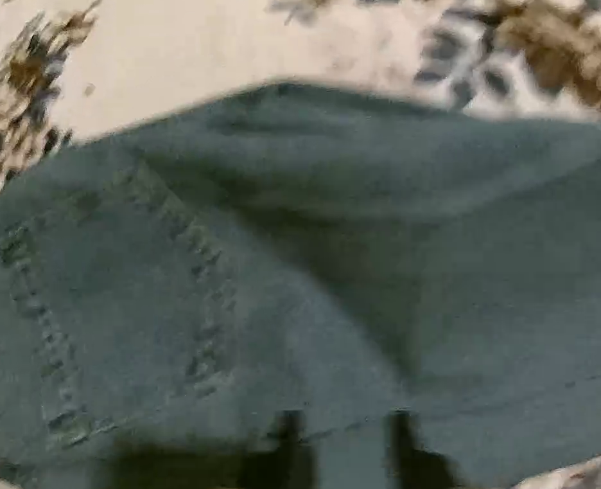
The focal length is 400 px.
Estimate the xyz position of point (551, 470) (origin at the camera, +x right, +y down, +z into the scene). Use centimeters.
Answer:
(14.4, 12.5, 16.4)

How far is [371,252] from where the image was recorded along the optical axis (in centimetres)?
19.3

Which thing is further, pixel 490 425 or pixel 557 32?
pixel 557 32

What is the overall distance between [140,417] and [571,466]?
0.25m

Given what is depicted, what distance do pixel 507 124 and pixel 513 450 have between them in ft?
0.61

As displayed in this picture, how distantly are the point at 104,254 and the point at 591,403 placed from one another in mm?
283

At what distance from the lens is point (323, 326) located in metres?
0.18

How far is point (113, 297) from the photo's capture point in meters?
0.18

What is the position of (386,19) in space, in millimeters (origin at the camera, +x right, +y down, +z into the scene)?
(52, -155, 231)

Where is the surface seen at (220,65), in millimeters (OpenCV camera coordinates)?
(-52, -114, 227)

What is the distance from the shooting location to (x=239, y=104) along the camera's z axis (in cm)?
21.5

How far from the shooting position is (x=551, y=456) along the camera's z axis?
0.539ft

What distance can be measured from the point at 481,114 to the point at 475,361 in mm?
143

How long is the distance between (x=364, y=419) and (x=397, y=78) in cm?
19.1

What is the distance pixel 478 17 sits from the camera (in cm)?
23.0

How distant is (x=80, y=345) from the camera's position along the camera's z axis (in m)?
0.18

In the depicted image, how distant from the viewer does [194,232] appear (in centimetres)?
18.9

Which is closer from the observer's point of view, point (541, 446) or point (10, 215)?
point (541, 446)

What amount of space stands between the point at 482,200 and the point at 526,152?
0.147 ft

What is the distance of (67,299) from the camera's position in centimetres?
18.4
